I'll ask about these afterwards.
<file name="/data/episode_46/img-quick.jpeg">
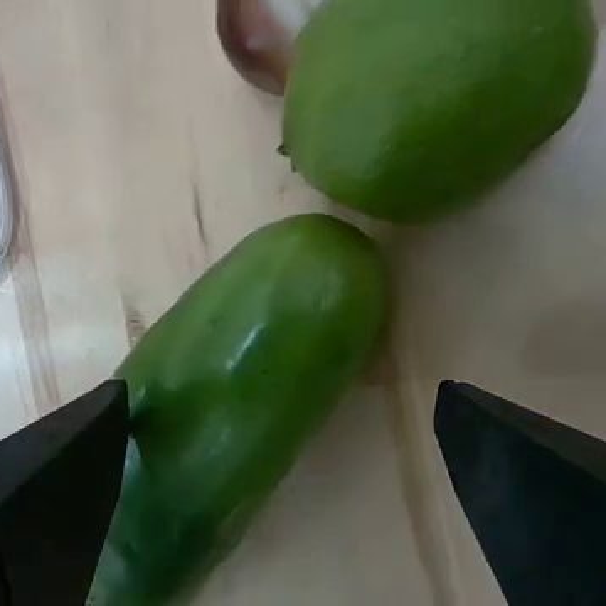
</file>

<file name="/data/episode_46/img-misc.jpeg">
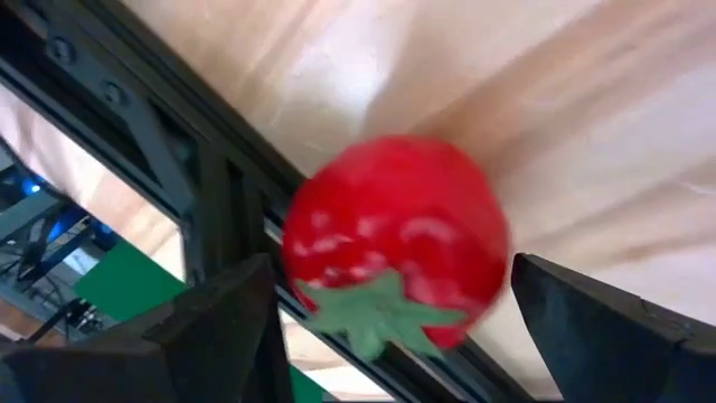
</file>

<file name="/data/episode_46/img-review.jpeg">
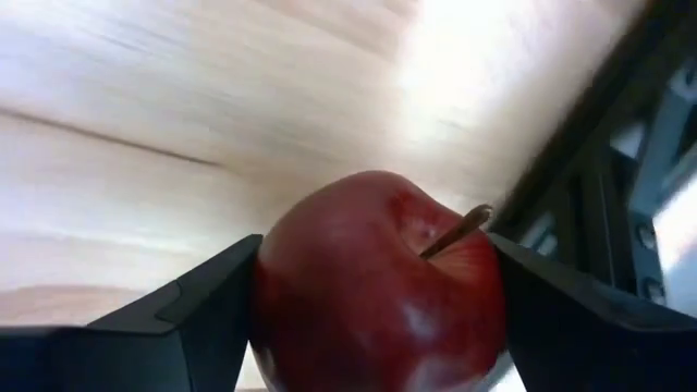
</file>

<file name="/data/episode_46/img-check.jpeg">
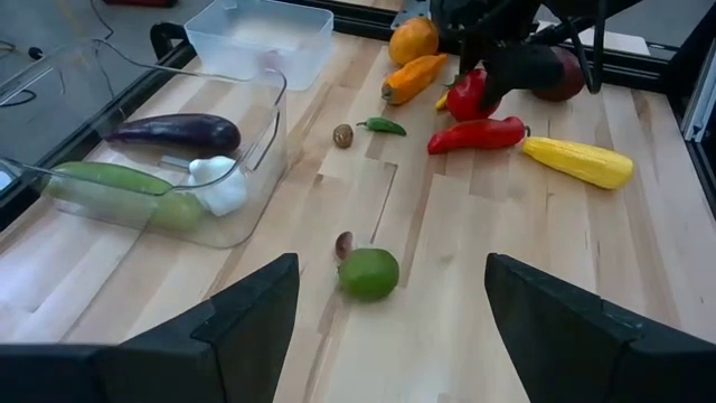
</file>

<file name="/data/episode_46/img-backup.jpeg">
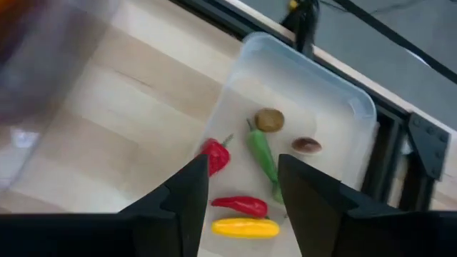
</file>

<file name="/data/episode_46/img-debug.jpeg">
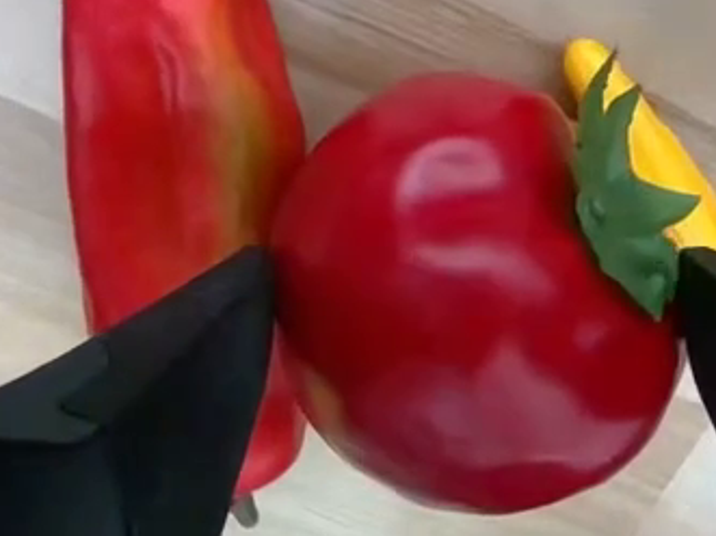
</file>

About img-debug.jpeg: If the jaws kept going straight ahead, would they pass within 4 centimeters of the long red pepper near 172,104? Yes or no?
No
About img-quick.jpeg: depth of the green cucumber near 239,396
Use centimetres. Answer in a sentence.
Relative to the camera, the green cucumber near 239,396 sits at a depth of 10.6 centimeters.
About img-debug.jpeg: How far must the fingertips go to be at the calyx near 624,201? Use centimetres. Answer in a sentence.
The separation between the fingertips and the calyx near 624,201 measures 2.5 centimeters.
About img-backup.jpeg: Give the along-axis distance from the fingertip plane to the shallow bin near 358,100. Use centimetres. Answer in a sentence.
Counting only the direction the gripper points, the shallow bin near 358,100 is ahead of the jaw tips by 10.4 centimeters.
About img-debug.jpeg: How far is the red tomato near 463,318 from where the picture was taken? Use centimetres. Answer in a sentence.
The red tomato near 463,318 is at a depth of 9.0 centimeters.
